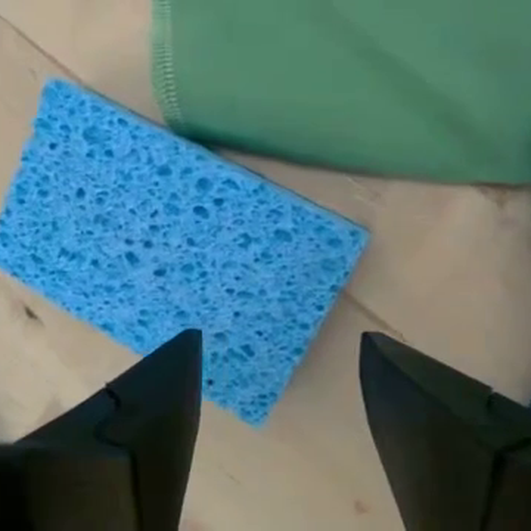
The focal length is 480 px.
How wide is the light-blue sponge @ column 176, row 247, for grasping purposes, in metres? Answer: 0.062 m
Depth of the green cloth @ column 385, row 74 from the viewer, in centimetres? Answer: 12.9 cm
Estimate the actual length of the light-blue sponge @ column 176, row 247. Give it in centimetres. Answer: 10.1 cm
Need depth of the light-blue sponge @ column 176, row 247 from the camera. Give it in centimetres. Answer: 13.6 cm
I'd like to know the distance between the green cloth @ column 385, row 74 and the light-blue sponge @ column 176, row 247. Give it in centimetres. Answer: 7.4 cm
